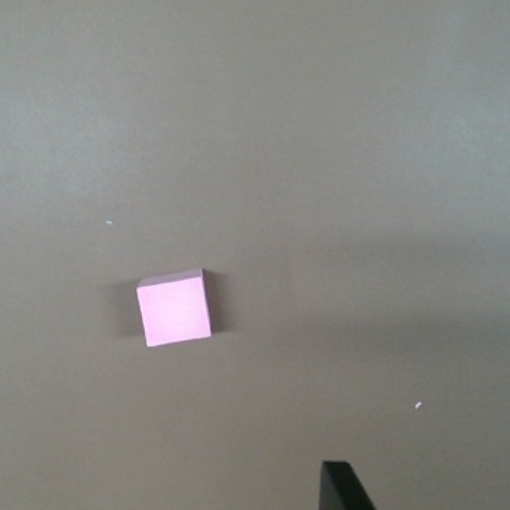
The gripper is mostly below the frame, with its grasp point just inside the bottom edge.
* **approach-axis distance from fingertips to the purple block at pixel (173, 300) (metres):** 0.38
